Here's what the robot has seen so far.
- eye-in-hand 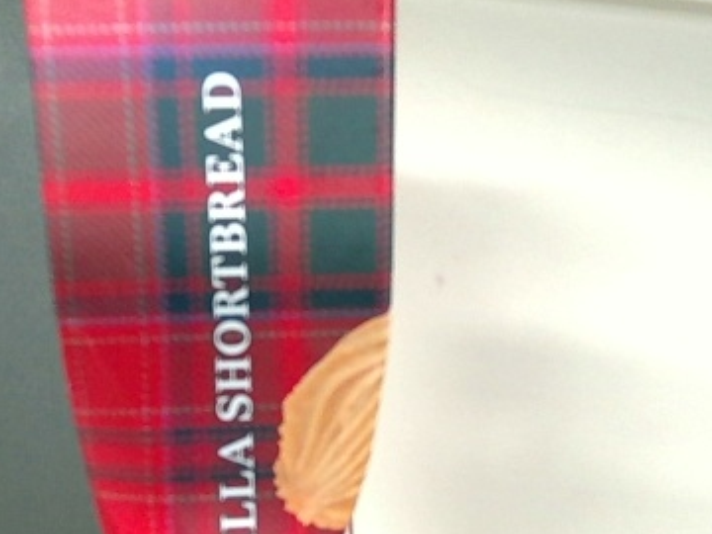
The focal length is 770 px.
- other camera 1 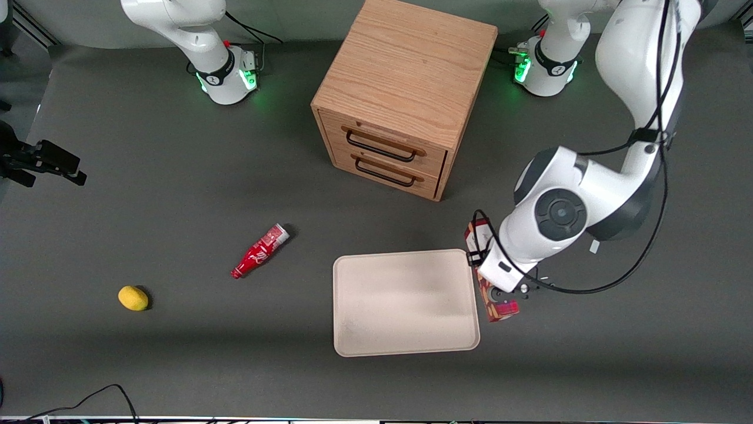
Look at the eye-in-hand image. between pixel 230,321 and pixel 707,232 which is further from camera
pixel 707,232
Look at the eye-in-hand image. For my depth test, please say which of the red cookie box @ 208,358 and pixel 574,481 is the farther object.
pixel 574,481
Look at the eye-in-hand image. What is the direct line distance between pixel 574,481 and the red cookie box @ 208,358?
about 12.4 in
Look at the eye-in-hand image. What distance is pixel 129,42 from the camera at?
about 3.2 in
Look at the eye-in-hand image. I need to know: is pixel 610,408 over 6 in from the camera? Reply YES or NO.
YES
